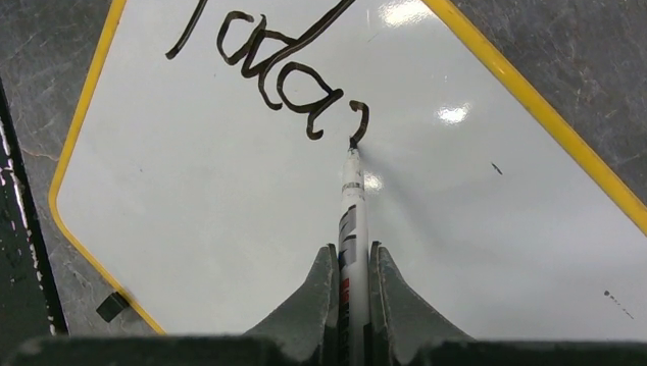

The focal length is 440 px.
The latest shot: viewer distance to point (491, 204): 16.5 cm
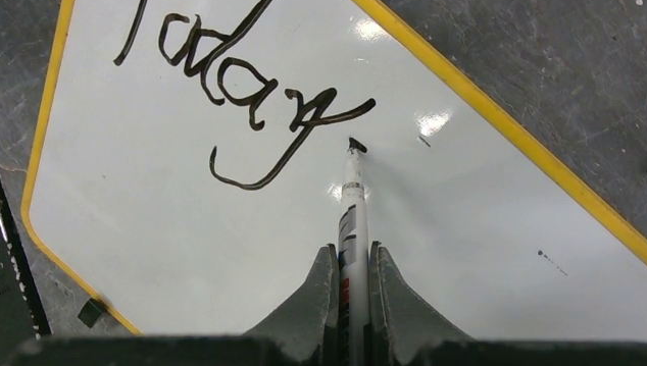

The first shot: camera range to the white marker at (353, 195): 15.7 cm
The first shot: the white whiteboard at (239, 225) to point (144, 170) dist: 6.4 cm
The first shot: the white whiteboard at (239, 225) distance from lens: 23.6 cm
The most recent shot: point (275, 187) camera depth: 20.9 cm
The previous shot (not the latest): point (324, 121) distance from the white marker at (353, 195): 4.5 cm
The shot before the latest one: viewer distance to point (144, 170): 25.3 cm
